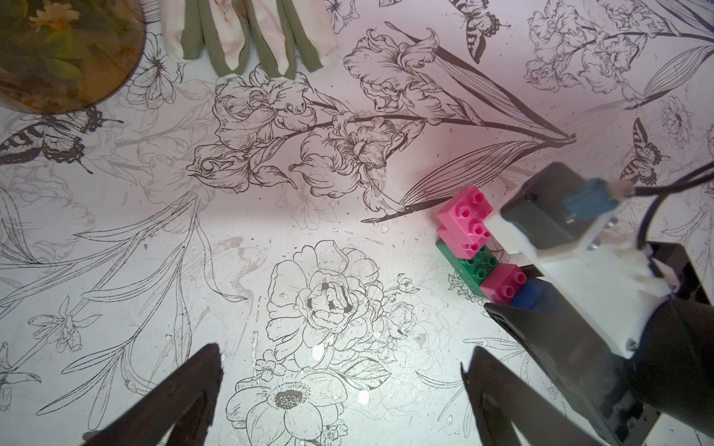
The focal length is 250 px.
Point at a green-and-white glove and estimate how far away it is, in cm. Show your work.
Position in the image: (224, 17)
Endpoints: (204, 39), (250, 32)
Size in the image = √((250 − 204)² + (39 − 32)²) = 47 px
Actual size ≈ 3.8 cm
Depth = focal length × actual size ÷ size in the image = 250 × 3.8 ÷ 47 = 20.2 cm
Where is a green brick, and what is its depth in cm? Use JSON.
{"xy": [442, 246], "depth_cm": 24.0}
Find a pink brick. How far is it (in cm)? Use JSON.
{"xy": [504, 281], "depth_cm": 21.1}
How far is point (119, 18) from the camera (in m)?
0.199
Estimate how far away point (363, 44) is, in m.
0.252
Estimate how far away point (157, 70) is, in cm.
21.5
